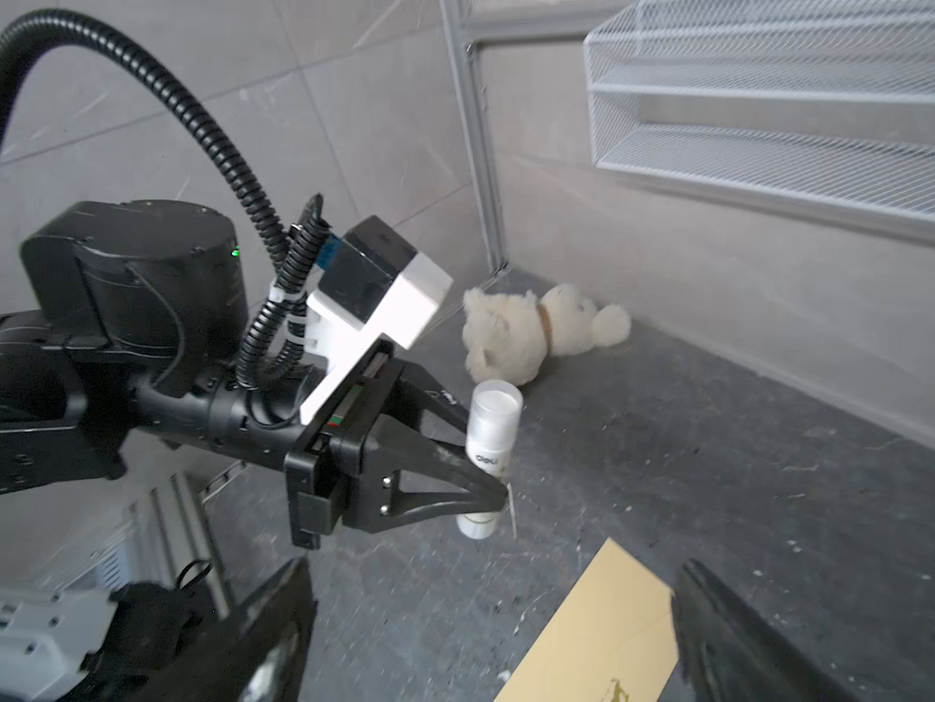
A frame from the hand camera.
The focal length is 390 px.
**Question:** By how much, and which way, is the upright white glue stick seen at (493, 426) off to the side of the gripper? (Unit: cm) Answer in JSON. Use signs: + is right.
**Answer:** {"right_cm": 0.1}

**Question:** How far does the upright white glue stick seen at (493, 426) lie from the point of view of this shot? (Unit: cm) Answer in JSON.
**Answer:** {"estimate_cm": 19.4}

